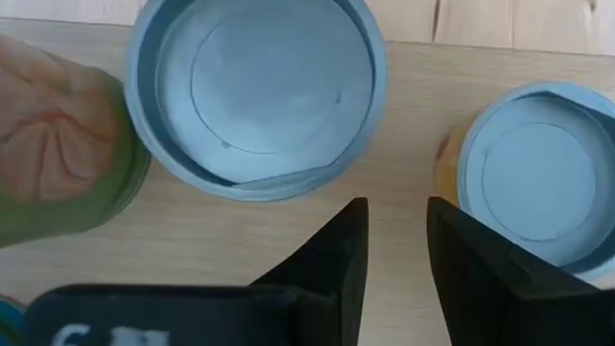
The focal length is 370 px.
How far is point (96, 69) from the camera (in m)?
0.137
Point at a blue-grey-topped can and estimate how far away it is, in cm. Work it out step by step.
Pixel: (258, 57)
Edge pixels: (127, 74), (386, 74)
Size in pixels = 386 - 127 = 259 px
Physical size ~ 6.3 cm
Distance from the camera = focal length * physical size / size in pixels = 370 * 6.3 / 259 = 9.0 cm
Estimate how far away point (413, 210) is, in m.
0.146
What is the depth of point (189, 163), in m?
0.092
